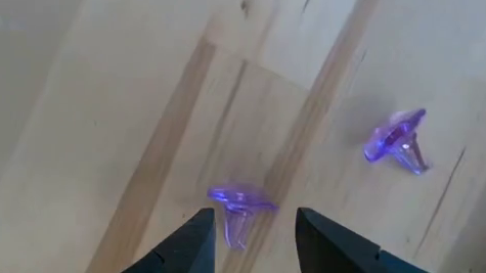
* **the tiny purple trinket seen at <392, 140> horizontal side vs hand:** Right
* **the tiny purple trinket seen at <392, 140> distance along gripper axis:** 2 cm
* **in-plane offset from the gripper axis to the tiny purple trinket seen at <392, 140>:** 5 cm to the right; 2 cm up
